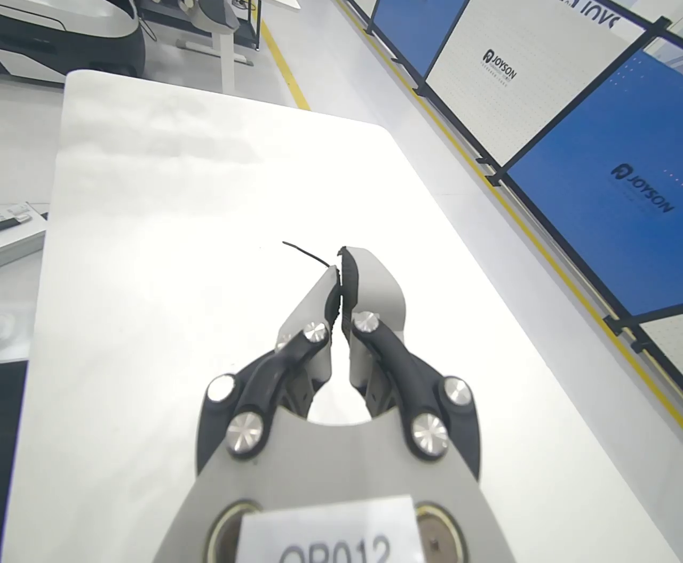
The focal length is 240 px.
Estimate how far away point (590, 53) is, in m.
1.518
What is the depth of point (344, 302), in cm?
11.1
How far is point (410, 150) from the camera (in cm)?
189.8
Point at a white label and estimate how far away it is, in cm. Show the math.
Pixel: (378, 530)
Edge pixels: (240, 529), (417, 529)
Apparent size = 417 - 240 = 177 px
Real size ≈ 3.3 cm
Depth = focal length · real size / apparent size = 240 · 3.3 / 177 = 4.5 cm
